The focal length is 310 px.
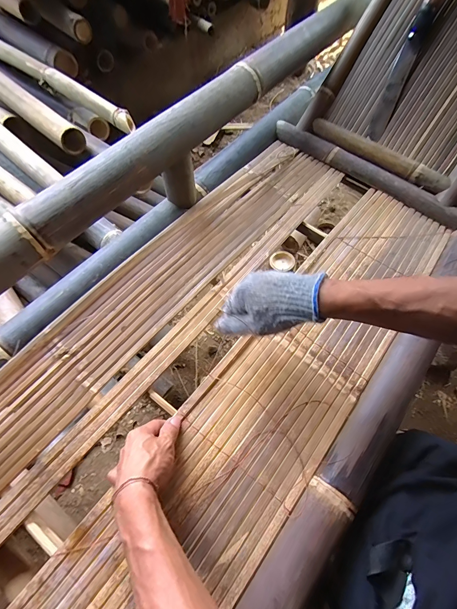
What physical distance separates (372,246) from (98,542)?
25.23 inches

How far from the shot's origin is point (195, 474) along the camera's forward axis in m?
0.41

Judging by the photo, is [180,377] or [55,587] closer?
[55,587]

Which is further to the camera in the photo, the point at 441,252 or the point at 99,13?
the point at 99,13

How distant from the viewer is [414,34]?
0.64m

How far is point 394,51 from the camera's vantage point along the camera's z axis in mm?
655

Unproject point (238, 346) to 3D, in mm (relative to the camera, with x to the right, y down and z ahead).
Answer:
(17, 69, 493)

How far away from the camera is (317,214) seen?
1.01 m

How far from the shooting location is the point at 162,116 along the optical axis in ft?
1.71

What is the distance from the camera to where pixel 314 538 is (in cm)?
36.1

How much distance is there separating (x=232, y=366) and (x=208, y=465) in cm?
14.2

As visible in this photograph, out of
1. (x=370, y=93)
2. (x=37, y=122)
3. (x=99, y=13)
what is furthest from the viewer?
(x=99, y=13)

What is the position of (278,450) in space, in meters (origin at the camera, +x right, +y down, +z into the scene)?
(0.071, 0.208, 0.423)

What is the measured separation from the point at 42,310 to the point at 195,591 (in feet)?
1.45

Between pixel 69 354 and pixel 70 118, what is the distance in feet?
2.24

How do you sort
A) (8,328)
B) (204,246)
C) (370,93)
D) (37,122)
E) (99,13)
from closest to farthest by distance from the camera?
(8,328)
(204,246)
(370,93)
(37,122)
(99,13)

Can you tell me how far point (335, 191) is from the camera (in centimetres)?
110.1

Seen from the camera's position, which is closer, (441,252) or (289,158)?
(441,252)

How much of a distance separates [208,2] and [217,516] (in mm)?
1528

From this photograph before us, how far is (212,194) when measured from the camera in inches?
25.78

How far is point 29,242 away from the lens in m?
0.42

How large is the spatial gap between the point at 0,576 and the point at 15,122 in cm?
95.2

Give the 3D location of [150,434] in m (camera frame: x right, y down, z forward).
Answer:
(-0.097, 0.165, 0.387)
